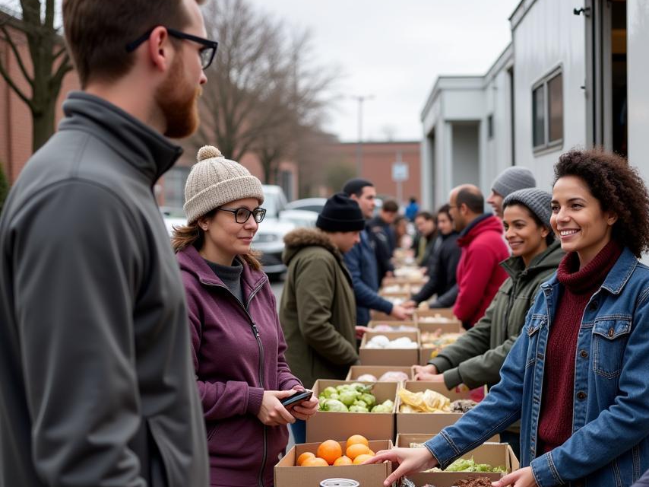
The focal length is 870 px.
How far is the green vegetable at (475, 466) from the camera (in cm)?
364.8
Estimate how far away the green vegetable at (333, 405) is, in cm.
460.5
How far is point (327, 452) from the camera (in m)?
3.551
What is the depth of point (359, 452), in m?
3.607
